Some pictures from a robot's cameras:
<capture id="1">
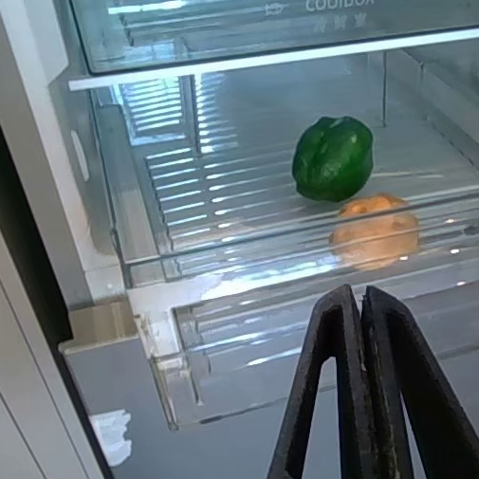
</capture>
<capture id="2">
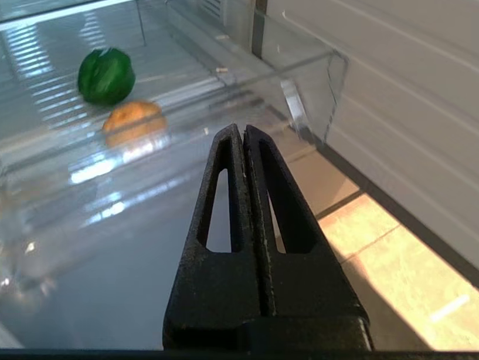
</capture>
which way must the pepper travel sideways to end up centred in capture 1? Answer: left
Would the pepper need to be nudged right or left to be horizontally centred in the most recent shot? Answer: right
